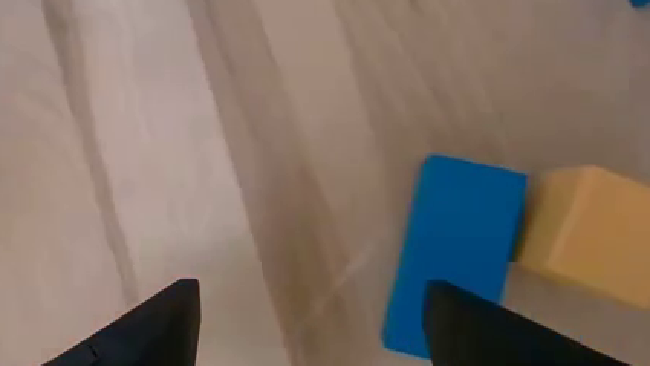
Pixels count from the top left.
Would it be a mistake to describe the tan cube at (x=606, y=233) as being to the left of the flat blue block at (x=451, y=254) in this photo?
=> Yes
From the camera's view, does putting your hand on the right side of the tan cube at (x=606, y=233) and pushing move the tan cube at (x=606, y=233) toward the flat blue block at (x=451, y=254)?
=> Yes
